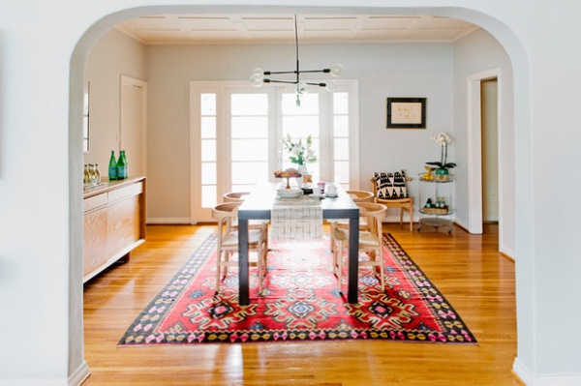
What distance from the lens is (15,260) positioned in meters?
2.10

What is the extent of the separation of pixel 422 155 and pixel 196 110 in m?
3.69

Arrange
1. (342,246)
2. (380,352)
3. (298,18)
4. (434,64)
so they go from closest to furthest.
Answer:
(380,352), (342,246), (298,18), (434,64)

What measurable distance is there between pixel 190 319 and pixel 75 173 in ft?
4.51

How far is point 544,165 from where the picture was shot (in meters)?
2.13

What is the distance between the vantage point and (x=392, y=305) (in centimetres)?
322

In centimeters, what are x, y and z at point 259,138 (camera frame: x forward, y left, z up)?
(661, 51, 87)

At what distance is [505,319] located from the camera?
9.66 feet

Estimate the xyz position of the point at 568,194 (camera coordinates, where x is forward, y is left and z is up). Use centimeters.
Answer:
(214, -146, -1)

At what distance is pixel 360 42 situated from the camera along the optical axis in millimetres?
6410

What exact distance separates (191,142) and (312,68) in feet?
7.42

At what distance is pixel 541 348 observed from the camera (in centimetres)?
215

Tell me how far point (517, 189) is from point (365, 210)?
159cm

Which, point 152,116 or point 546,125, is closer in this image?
point 546,125

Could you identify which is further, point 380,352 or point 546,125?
point 380,352

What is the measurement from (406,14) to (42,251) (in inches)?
90.7

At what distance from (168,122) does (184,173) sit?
0.85m

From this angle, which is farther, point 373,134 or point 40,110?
point 373,134

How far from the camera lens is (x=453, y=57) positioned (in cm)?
638

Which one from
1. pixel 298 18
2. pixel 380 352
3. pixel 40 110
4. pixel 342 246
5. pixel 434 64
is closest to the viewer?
pixel 40 110

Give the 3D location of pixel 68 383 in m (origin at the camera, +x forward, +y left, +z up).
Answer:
(2.11, 1.14, -0.98)

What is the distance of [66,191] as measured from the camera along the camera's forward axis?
210 cm

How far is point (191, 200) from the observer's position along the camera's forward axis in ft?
21.8
